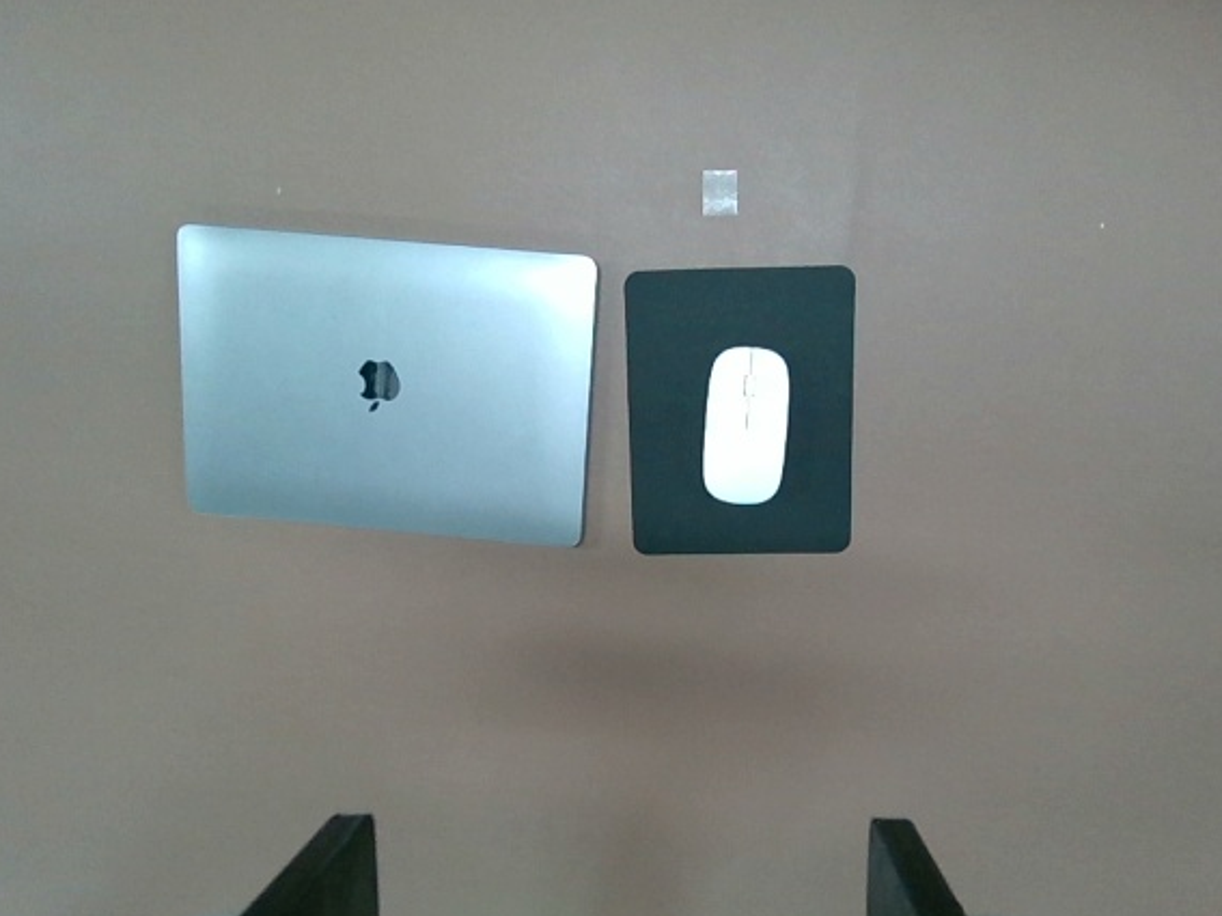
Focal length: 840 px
**Would a photo of the white mouse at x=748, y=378 taken from the same distance as one of the silver laptop show it smaller?
1) no
2) yes**
2

**Which way, right or left in the image, would the silver laptop be shoved if the white mouse were pushed straight into it?
1) right
2) left**
2

**If the white mouse is to end up where the silver laptop is now, must it go right or left in the camera view?
1) left
2) right**
1

**Set down on a tray, which would leave more free space on it, the white mouse or the silver laptop?
1) the silver laptop
2) the white mouse**
2

